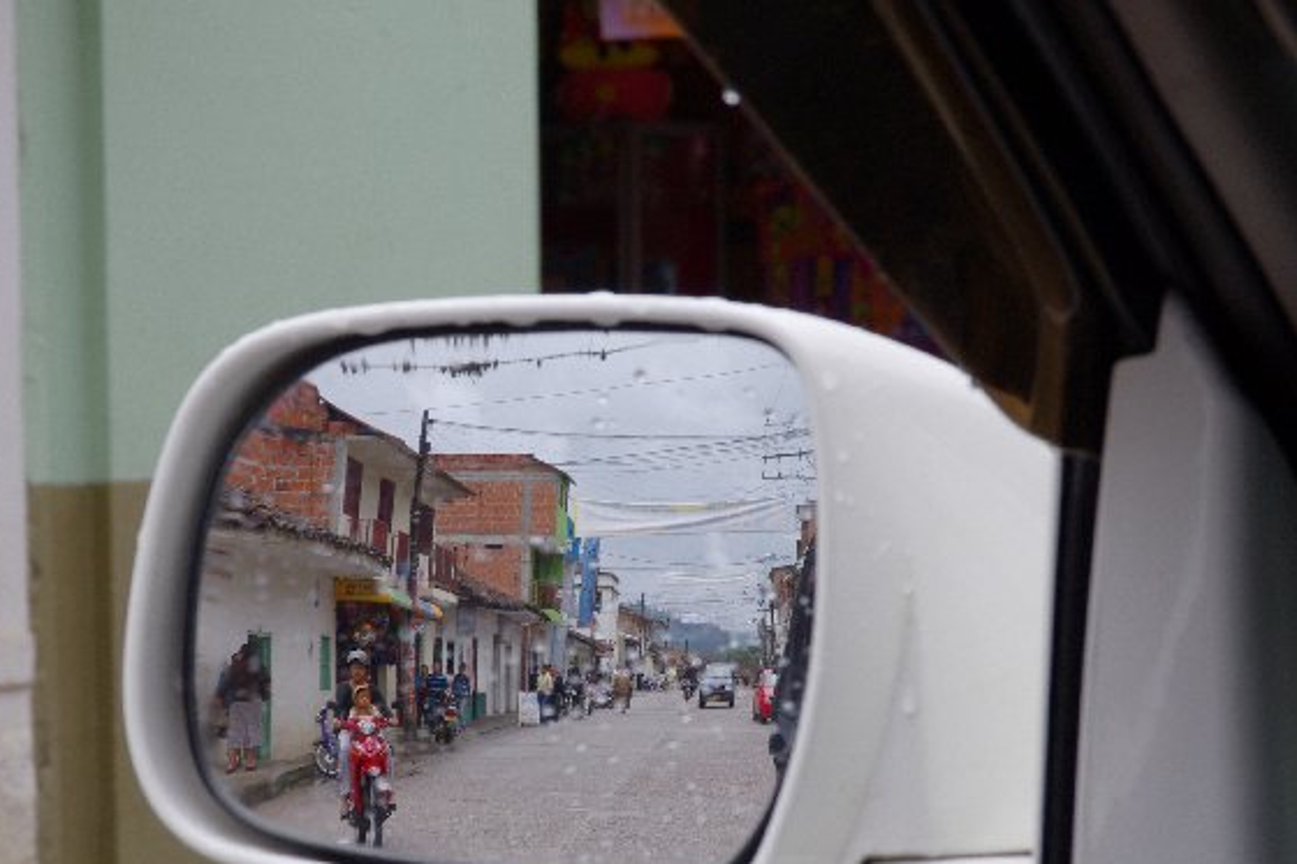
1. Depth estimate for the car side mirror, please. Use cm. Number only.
81.4
